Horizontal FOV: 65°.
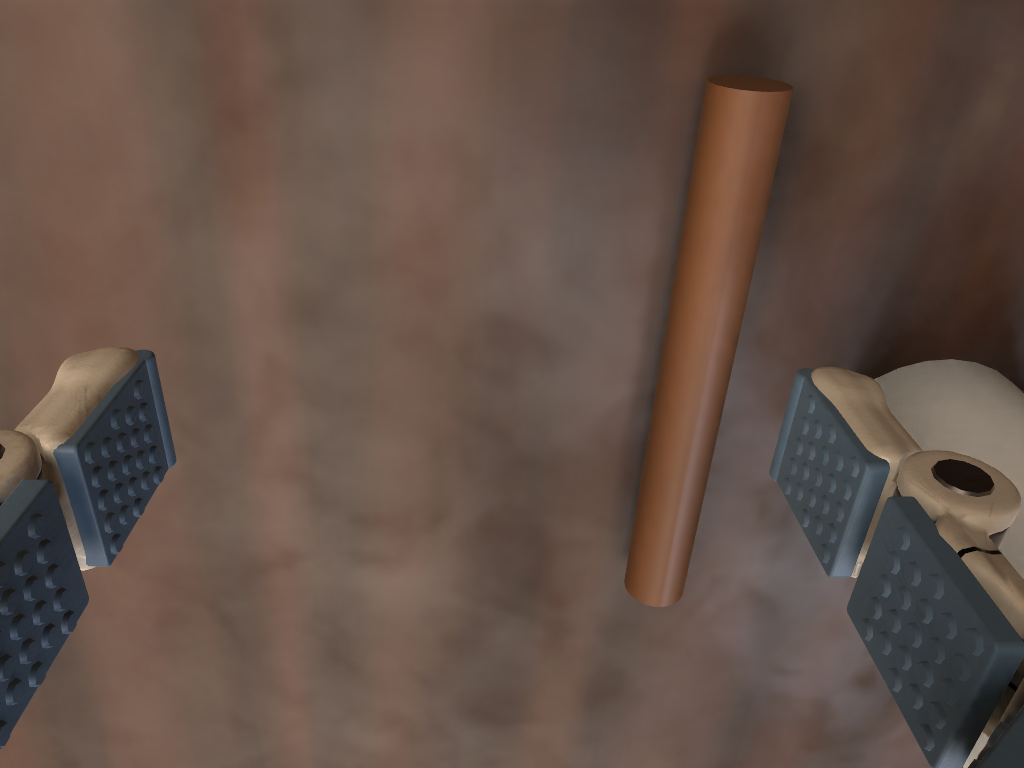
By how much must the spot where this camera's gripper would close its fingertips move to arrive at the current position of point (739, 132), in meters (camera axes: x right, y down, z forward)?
(0.048, -0.051, 0.009)

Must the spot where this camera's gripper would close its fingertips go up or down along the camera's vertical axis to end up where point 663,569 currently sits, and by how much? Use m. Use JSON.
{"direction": "down", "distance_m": 0.043}

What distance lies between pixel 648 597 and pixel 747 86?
12.7 cm

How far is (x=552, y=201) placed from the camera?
0.559 feet

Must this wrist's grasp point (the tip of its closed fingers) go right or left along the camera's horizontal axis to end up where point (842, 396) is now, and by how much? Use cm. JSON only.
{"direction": "right", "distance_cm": 5.8}

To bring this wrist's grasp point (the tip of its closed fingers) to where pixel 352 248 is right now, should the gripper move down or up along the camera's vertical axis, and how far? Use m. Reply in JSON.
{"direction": "up", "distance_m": 0.034}

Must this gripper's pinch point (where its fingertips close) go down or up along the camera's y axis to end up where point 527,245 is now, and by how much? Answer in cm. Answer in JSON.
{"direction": "up", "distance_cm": 3.5}

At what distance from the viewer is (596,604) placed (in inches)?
9.16

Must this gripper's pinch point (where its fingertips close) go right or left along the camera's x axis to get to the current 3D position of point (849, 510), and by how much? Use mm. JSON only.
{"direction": "right", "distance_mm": 55}

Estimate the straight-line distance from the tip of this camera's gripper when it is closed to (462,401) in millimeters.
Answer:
56

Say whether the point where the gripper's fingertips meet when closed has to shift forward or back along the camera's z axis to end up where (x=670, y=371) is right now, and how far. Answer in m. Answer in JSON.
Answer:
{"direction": "forward", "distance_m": 0.039}

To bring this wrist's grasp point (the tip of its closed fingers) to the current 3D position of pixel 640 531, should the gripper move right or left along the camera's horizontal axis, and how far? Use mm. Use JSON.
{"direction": "right", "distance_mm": 38}

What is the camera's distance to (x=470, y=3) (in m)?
0.150

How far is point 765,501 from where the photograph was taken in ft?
0.705

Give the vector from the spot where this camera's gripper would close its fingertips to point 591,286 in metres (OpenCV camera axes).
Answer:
(0.023, -0.027, 0.041)

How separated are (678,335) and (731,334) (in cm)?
1.1

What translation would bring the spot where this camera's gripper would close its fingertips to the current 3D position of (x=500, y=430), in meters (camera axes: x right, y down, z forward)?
(0.003, 0.007, 0.060)

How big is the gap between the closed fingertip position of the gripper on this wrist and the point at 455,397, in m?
0.056

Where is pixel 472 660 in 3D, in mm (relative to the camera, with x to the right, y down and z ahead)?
(-12, 84, 243)
